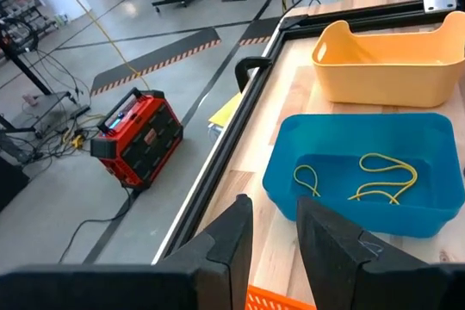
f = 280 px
In this shot, which object is closer to the gripper's fingertips, the blue basket @ (x=325, y=141) or the orange basket @ (x=257, y=296)?
the orange basket
Looking at the frame, which way is the yellow basket @ (x=395, y=69) from the blue basket @ (x=325, y=141), up or down?
up
Destination is the orange basket @ (x=257, y=296). Moving the yellow basket @ (x=395, y=69) there: closer to the camera or farther from the camera?
closer
Given that the orange basket @ (x=257, y=296) won't move, must the yellow basket @ (x=395, y=69) go left or right to reach it?
left
